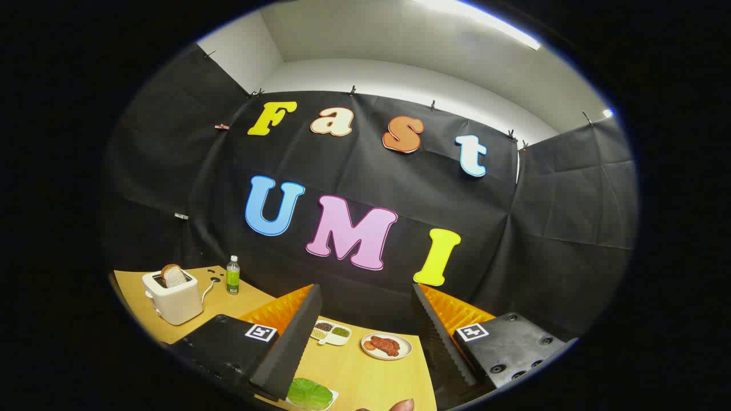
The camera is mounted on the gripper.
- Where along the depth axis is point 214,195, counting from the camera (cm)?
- 84.3cm.
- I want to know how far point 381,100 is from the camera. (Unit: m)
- 0.869m.
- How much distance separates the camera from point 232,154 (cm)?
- 86.6cm.
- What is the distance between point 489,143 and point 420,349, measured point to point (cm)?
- 121.4cm.
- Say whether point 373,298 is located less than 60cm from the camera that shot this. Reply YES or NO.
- NO.
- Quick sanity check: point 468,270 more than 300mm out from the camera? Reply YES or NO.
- YES.
